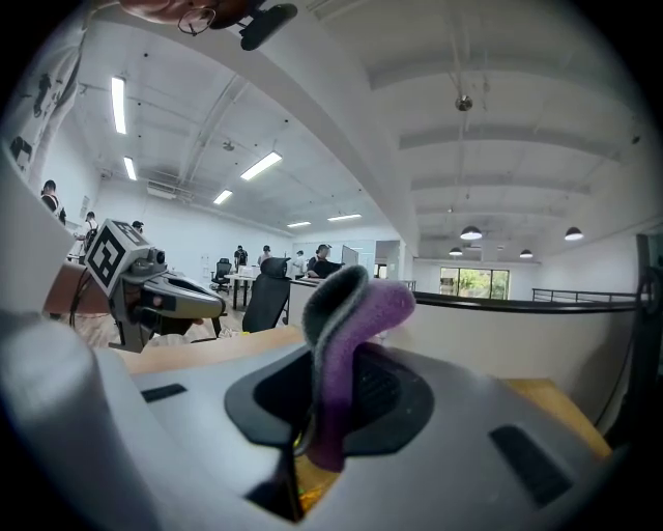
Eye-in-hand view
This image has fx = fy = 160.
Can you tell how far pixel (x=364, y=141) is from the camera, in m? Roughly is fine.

1.4 meters

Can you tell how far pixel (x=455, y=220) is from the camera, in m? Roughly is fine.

4.3 meters

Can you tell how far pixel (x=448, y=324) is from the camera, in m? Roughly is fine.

0.4 meters

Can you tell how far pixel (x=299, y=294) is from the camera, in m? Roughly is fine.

0.8 meters

